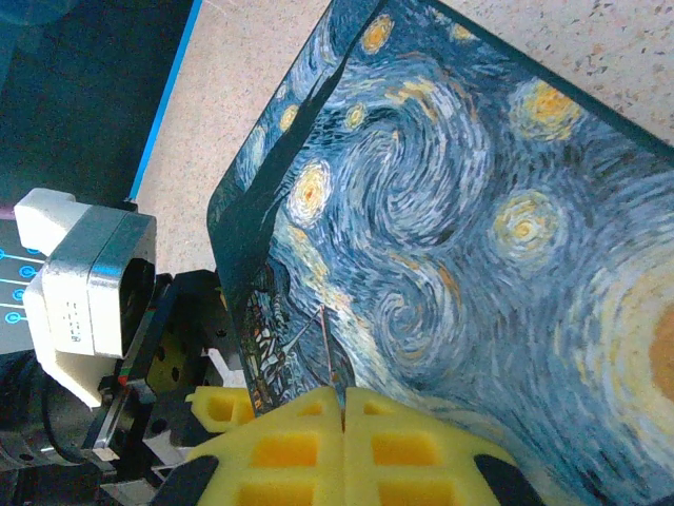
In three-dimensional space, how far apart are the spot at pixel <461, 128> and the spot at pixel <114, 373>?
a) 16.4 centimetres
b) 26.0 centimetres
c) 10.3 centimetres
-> a
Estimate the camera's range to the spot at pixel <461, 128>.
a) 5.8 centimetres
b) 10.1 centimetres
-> b
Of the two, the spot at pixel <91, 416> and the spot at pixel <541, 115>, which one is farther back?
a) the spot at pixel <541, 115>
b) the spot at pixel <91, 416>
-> b
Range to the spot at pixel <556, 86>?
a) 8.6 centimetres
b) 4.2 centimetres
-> a
